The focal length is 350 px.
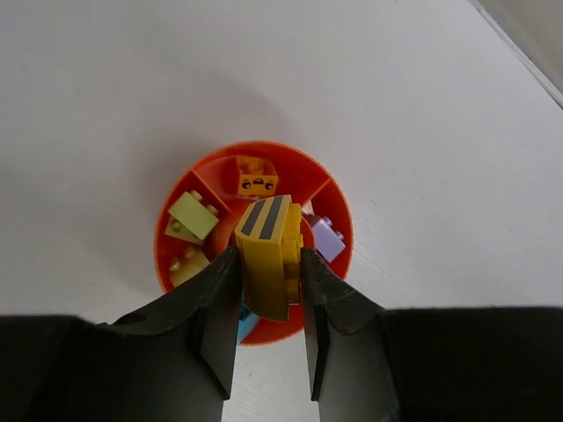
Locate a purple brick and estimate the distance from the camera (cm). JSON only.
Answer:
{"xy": [324, 237], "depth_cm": 26.5}

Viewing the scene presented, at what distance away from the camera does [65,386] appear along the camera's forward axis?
0.034m

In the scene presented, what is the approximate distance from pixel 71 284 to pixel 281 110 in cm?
24.7

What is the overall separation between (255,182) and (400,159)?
7.97 inches

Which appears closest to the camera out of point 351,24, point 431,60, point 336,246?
point 336,246

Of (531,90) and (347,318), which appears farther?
(531,90)

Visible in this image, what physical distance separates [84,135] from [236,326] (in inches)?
9.67

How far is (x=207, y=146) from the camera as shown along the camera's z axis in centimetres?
31.9

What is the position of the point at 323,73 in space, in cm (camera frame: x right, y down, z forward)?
(4.0, -14.7, 35.3)

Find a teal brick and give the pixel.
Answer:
(244,327)

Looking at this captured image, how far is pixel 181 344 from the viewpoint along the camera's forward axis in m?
0.062

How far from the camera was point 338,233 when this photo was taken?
0.281 meters

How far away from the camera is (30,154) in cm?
27.4

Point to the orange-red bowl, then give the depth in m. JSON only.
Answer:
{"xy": [255, 147], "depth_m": 0.260}

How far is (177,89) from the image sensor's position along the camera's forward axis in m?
0.307

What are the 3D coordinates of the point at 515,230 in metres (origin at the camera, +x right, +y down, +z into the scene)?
(0.312, 0.020, 0.461)

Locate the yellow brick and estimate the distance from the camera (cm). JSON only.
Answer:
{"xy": [268, 251], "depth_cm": 12.9}

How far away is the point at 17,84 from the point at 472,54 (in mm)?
474

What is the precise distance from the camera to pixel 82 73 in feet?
0.924

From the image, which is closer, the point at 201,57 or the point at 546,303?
the point at 201,57

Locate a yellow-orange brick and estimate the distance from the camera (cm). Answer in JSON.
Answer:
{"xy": [256, 184], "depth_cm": 26.6}

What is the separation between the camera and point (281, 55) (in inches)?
13.26
